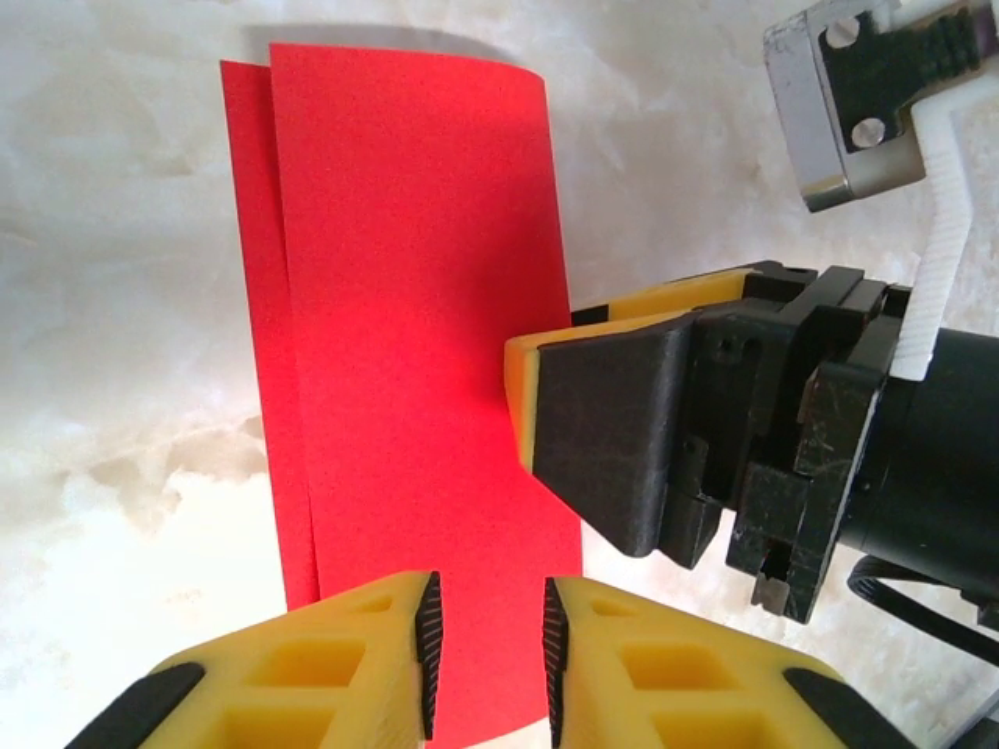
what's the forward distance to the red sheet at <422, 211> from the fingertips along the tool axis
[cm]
12 cm
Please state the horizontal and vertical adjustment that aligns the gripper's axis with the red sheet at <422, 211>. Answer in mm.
Left by 22 mm, up by 36 mm
